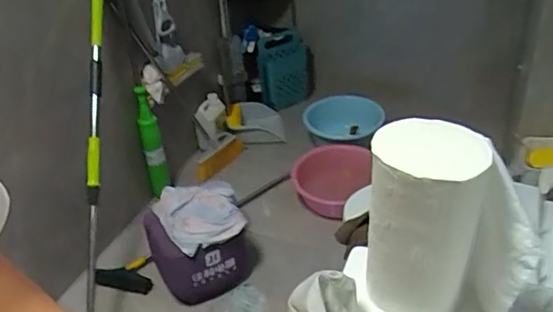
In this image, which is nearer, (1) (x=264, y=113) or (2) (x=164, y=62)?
(2) (x=164, y=62)

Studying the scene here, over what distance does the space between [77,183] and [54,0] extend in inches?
21.43

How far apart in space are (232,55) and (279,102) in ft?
1.184

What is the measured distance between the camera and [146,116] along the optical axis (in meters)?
1.888

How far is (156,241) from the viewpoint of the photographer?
1606 mm

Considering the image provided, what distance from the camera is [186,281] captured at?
5.277 ft

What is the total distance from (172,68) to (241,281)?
33.51 inches

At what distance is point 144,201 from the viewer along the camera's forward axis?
193.2cm

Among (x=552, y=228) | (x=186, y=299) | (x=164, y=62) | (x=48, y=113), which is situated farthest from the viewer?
(x=164, y=62)

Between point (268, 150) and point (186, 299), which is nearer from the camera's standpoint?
point (186, 299)

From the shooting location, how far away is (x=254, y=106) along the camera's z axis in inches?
98.00

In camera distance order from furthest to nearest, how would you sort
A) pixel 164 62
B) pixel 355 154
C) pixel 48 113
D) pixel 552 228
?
pixel 355 154, pixel 164 62, pixel 48 113, pixel 552 228

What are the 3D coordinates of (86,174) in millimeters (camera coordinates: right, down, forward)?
(-550, 53, 1491)

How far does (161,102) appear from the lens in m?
1.946

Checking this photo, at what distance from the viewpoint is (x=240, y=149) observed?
2.365m

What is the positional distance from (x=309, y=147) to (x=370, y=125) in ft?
0.926

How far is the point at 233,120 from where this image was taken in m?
2.358

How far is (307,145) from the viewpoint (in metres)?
2.309

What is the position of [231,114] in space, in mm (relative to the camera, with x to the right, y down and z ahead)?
(-208, -193, 2376)

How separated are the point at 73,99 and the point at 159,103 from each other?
0.452 m

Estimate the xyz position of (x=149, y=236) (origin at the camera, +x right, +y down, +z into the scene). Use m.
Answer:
(-0.401, 0.254, 1.631)

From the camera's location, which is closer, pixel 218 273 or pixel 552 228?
pixel 552 228

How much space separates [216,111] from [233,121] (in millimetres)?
91
